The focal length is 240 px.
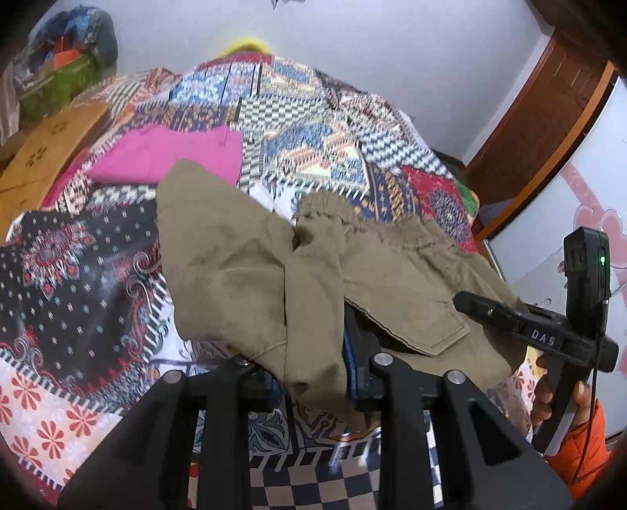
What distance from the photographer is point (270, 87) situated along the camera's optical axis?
476 mm

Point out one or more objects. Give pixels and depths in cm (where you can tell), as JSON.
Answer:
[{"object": "brown door", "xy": [549, 117]}, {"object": "folded pink garment", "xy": [168, 156], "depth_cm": 28.7}, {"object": "wooden board", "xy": [47, 149]}, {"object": "patchwork quilt", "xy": [78, 274]}]

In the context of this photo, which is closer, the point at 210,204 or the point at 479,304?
the point at 210,204

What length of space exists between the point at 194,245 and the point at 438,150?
2.355 m

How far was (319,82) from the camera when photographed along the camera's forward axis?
55.3cm

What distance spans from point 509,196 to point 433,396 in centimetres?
219.3

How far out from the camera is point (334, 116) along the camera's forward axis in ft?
1.342

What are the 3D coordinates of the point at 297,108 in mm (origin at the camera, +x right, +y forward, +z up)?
(-40, 481, 330)

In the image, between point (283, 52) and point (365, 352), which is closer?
point (365, 352)

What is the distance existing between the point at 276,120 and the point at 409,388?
523 millimetres

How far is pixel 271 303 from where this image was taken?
0.103 m

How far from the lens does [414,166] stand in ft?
1.386

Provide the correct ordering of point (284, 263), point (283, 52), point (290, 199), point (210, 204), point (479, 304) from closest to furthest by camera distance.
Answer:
1. point (284, 263)
2. point (210, 204)
3. point (479, 304)
4. point (290, 199)
5. point (283, 52)

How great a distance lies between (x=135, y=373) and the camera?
0.146 meters

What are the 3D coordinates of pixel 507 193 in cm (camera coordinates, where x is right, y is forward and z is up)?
(162.1, 150.3, 49.8)

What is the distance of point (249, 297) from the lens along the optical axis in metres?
0.103

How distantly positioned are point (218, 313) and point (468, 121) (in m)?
2.386

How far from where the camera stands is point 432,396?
0.062 m
